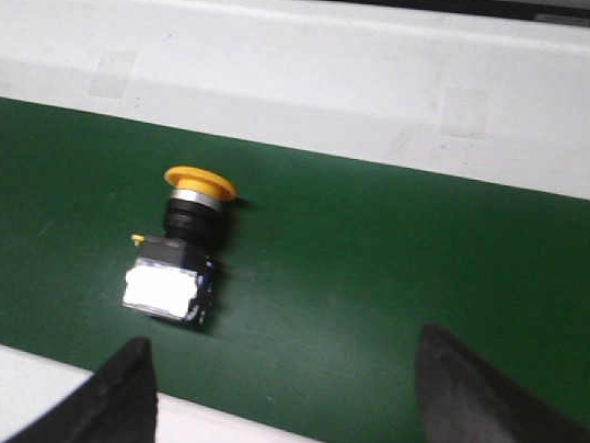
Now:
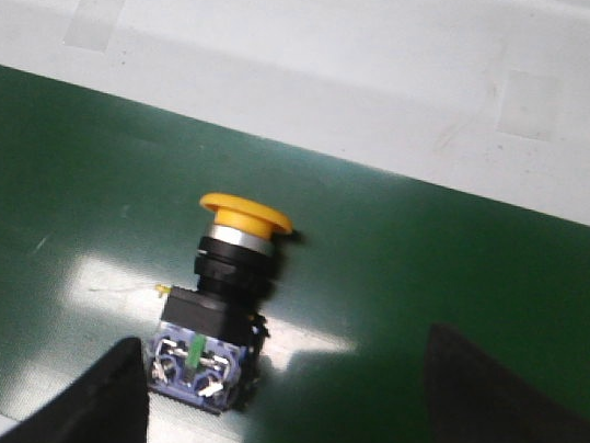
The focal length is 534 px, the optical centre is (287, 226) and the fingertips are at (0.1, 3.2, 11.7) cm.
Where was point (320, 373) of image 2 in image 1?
[261, 298]
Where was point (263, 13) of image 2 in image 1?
[247, 60]
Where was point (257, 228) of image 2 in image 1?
[208, 190]
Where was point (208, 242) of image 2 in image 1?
[172, 202]
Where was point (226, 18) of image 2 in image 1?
[217, 66]
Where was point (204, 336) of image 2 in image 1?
[169, 266]
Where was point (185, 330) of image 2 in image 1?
[155, 263]
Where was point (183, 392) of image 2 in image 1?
[153, 308]
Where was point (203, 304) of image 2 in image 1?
[168, 244]
